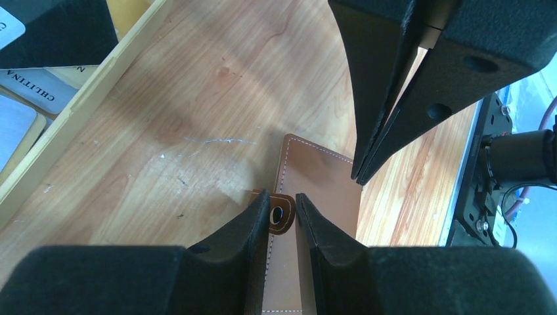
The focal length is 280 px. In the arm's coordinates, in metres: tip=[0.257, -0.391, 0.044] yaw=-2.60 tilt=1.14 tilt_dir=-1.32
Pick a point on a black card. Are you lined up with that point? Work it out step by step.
Black card: pixel (68, 39)
Spot straight below the gripper: (282, 195)
Error right in the image ≈ -0.100 m
Error up in the image ≈ 0.063 m
Image right, in the arm's axes = (cos(yaw), sin(yaw)) = (cos(-2.60), sin(-2.60)) = (-0.857, -0.516)
Image up, in the arm's axes = (-sin(yaw), cos(yaw)) = (0.516, -0.857)
Move = error right × image right + error up × image up = -0.100 × (-0.857, -0.516) + 0.063 × (0.516, -0.857) = (0.118, -0.002) m
Target = tip + move = (0.257, -0.391) + (0.118, -0.002) = (0.375, -0.393) m
Distance to move = √(0.118² + (-0.002)²) = 0.118 m
Lined up (within 0.02 m)? 0.118 ≥ 0.02, so no
